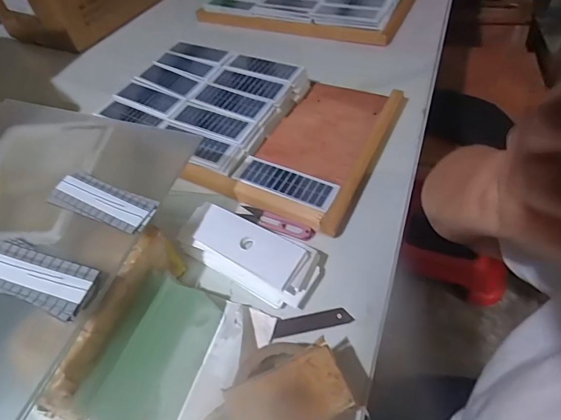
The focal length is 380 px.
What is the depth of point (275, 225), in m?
0.491
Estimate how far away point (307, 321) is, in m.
0.403
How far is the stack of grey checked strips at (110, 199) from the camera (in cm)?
42.0
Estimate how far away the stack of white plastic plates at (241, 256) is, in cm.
44.9
